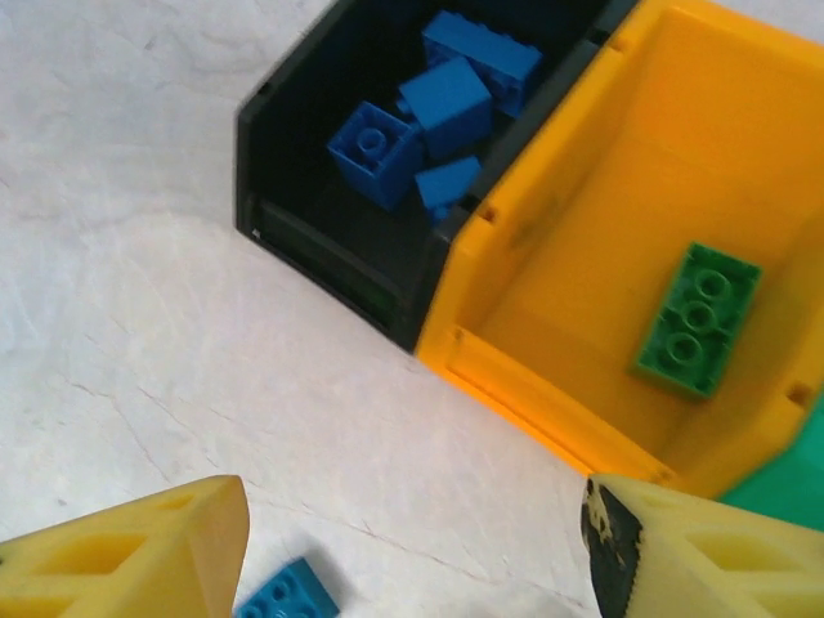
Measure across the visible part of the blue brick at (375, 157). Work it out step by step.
True span ≈ 4.4 cm
Edge pixels: (353, 187), (402, 121)
Span in pixels = √((402 − 353)² + (187 − 121)²) = 82 px
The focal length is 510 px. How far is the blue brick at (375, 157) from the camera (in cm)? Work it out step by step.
Depth = focal length × true span / span in pixels = 510 × 4.4 / 82 = 27.4 cm
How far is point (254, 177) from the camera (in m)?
0.24
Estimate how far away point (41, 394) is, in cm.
29.4
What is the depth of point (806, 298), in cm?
17.9
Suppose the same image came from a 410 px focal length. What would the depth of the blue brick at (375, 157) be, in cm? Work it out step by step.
Depth = focal length × true span / span in pixels = 410 × 4.4 / 82 = 22.0 cm
